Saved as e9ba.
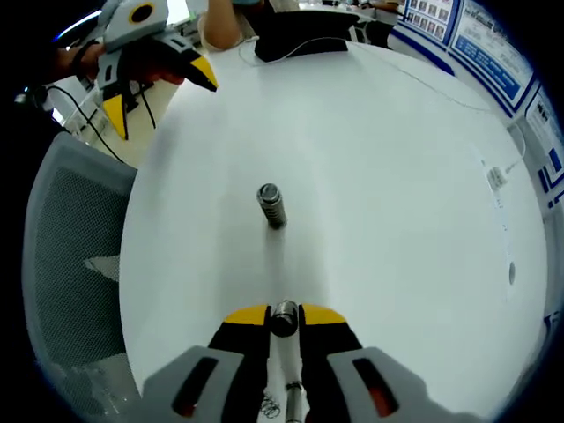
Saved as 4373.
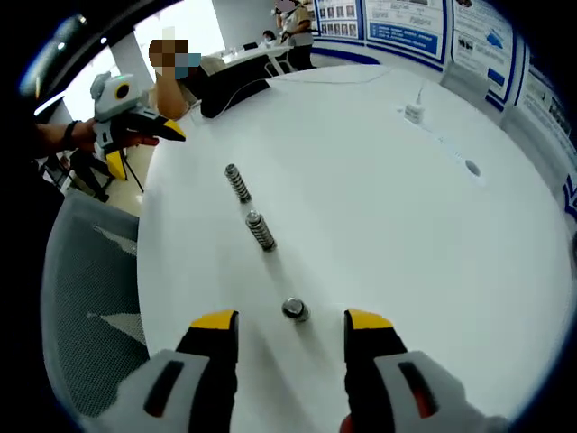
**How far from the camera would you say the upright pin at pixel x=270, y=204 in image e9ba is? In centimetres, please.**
11.5 centimetres

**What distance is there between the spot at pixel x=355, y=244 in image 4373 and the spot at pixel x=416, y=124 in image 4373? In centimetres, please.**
33.1 centimetres

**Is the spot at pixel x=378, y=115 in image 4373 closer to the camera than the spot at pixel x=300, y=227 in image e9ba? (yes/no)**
No

